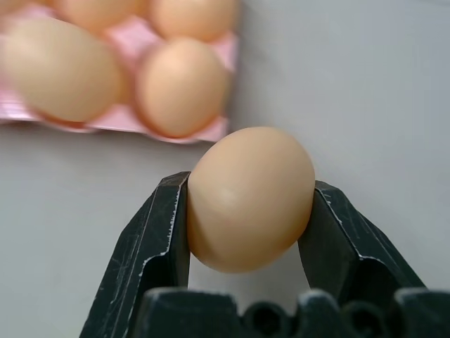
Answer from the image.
Looking at the egg located at (249, 198), how wide is it?
=> 3.6 cm
What's the distance from my viewpoint to the egg located at (249, 198)?
=> 7.2 cm
